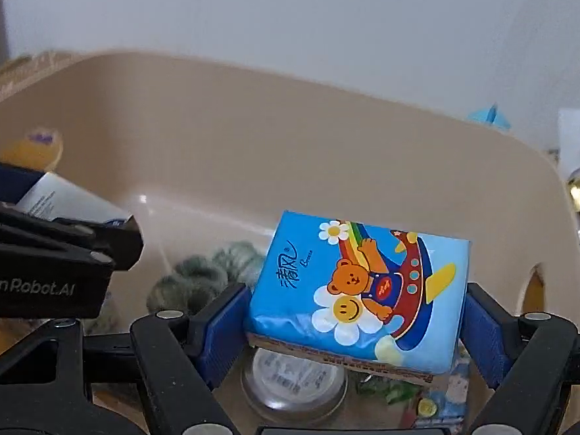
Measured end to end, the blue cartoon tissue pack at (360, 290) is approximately 2.2 inches.
